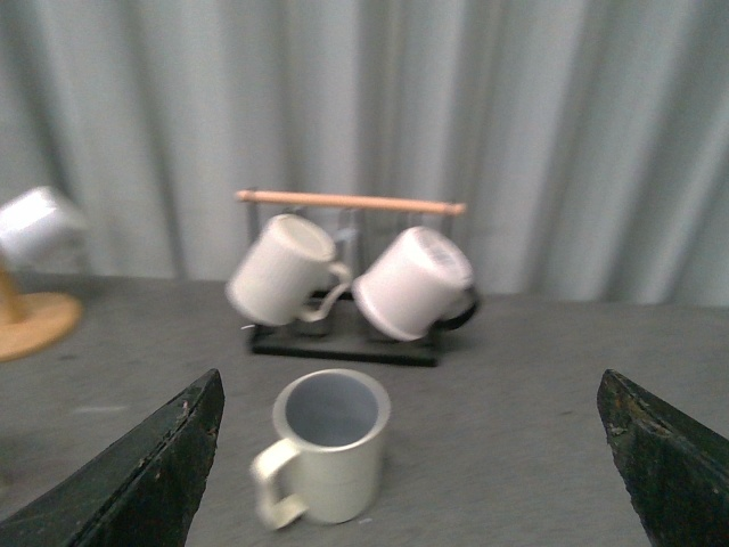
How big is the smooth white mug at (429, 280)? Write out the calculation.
True size ≈ 12.1 cm
Edges: (380, 330), (459, 251)
Size in the image = √((459 - 380)² + (330 - 251)²) = 112 px
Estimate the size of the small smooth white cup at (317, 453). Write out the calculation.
True size ≈ 11.9 cm
Edges: (308, 518), (330, 370)
Size in the image = √((330 - 308)² + (518 - 370)²) = 150 px
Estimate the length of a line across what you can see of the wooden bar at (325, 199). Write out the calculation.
True size ≈ 25.4 cm
Edges: (236, 194), (464, 209)
Size in the image = √((464 - 236)² + (209 - 194)²) = 228 px
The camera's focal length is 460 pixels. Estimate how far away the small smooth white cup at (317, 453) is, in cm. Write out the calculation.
Distance = focal length · true size / size in the image = 460 · 11.9 / 150 = 36.5 cm
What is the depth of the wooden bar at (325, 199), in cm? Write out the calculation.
Distance = focal length · true size / size in the image = 460 · 25.4 / 228 = 51.2 cm
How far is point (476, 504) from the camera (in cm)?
38.2
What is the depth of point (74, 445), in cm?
41.7
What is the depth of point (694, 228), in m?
0.622
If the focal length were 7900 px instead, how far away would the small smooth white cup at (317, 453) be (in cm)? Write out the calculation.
Distance = focal length · true size / size in the image = 7900 · 11.9 / 150 = 626.7 cm
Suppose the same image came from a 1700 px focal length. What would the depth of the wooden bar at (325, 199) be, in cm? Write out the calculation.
Distance = focal length · true size / size in the image = 1700 · 25.4 / 228 = 189.4 cm
